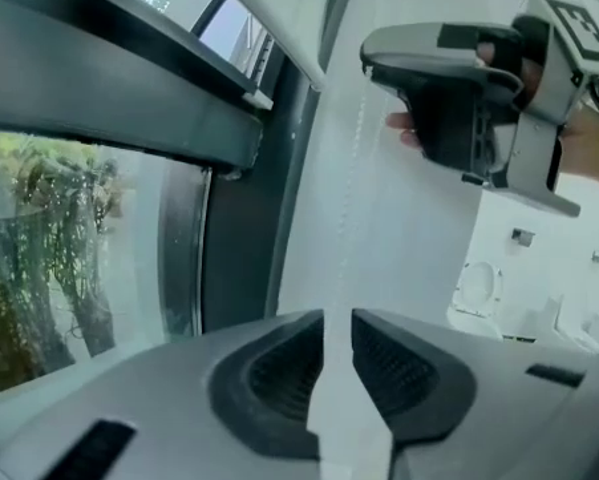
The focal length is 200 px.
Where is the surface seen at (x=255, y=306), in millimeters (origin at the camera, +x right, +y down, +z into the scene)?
(-66, 98, 298)

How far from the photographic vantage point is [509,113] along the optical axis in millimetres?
68

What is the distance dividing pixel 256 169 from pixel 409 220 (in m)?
0.207

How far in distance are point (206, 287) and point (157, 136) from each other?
0.257 meters

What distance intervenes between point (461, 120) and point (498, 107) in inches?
1.17

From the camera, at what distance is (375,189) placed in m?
0.229

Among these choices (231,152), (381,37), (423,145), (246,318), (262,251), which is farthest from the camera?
(246,318)

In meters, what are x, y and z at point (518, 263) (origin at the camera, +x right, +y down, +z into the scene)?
(1.889, 0.289, 1.138)

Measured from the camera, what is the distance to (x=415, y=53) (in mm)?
77

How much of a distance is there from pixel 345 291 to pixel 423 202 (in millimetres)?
157

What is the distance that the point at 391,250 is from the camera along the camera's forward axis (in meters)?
0.238

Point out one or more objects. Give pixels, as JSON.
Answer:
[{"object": "faint chain", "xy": [348, 174]}]

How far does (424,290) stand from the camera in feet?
0.771

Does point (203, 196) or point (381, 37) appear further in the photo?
point (203, 196)

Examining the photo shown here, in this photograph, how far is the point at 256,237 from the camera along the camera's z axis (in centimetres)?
27.1

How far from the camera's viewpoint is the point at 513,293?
1.172 metres

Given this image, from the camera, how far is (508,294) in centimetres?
119.4

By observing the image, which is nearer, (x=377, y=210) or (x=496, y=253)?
(x=377, y=210)
